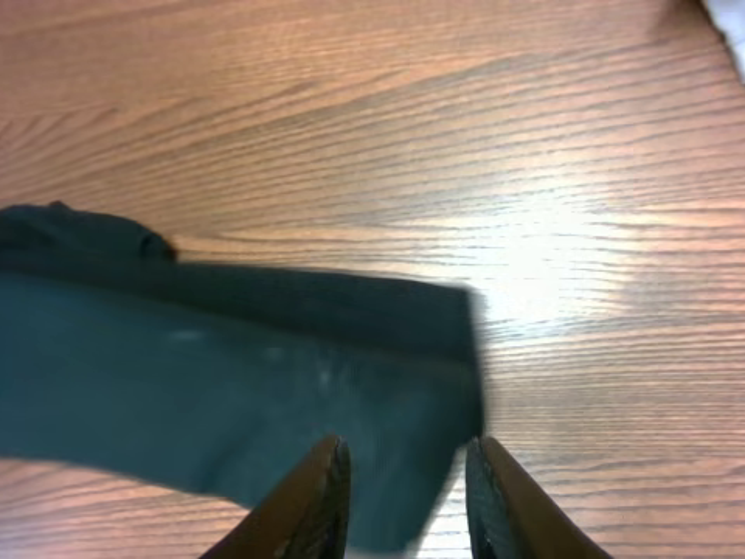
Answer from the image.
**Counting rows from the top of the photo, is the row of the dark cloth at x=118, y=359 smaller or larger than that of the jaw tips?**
smaller

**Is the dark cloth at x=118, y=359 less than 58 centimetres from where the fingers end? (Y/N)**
Y

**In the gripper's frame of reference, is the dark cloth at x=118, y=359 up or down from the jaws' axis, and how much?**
14.3 centimetres down

